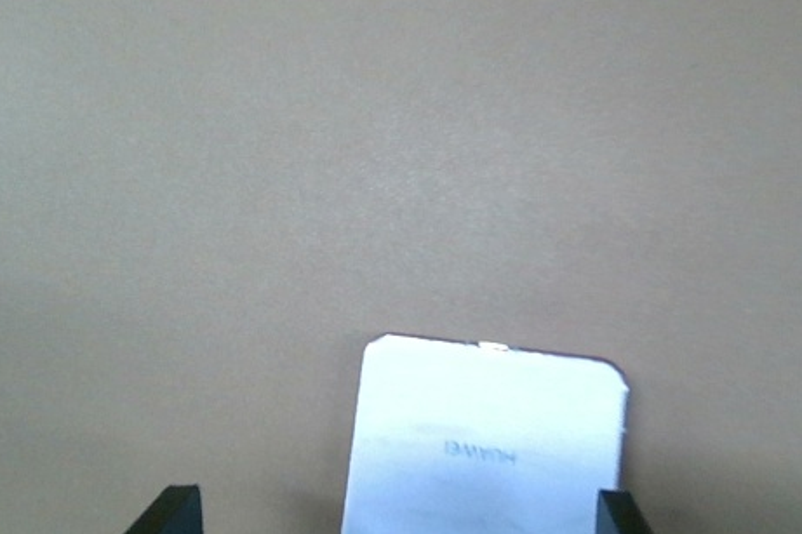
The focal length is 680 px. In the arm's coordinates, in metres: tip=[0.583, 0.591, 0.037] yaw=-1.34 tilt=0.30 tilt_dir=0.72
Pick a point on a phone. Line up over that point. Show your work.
Phone: pixel (482, 493)
Where the gripper would land: (427, 484)
Offset right in the picture ≈ 0.016 m
Offset up in the picture ≈ -0.003 m
Picture right, in the arm's axes = (cos(yaw), sin(yaw)) = (cos(-1.34), sin(-1.34)) = (0.229, -0.973)
Picture up, in the arm's axes = (-sin(yaw), cos(yaw)) = (0.973, 0.229)
Move = offset right * picture right + offset up * picture up = 0.016 * (0.229, -0.973) + (-0.003) * (0.973, 0.229) = (0.001, -0.016) m
New position = tip + move = (0.583, 0.591) + (0.001, -0.016) = (0.584, 0.575) m
Distance to move = sqrt(0.001^2 + (-0.016)^2) = 0.016 m
Lined up before moving (within 0.02 m)? 0.016 < 0.02, so yes
